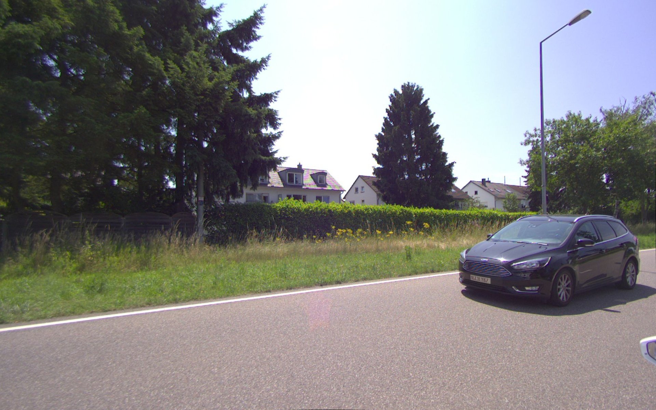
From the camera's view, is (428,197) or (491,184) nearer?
(428,197)

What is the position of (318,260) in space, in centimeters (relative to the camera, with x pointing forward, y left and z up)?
(972, 36, -148)

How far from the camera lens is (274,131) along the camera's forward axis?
19268 millimetres

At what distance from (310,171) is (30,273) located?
46.7 metres

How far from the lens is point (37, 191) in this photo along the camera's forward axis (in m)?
17.0

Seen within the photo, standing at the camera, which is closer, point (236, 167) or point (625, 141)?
point (236, 167)

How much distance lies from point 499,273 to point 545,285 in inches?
30.0

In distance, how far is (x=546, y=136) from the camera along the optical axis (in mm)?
33636

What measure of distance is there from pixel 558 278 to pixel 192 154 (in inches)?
495

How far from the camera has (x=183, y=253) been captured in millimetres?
9393

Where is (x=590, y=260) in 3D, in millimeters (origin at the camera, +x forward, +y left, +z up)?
(6119, -4739, -925)

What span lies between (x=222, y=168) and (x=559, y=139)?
100 ft

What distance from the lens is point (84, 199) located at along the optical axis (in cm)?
1401

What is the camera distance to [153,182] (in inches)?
529

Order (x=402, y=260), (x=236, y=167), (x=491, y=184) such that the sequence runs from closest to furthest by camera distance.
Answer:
1. (x=402, y=260)
2. (x=236, y=167)
3. (x=491, y=184)

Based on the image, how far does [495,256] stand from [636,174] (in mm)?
32463

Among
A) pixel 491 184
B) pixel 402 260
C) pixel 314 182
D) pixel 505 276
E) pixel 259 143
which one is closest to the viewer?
pixel 505 276

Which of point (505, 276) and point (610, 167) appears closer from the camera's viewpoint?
point (505, 276)

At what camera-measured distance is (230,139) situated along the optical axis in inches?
595

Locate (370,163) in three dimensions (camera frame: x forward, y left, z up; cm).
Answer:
(3645, -436, 455)

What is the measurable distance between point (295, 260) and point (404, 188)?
24.9 meters

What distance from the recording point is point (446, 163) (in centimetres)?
3452

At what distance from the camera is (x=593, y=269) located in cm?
615
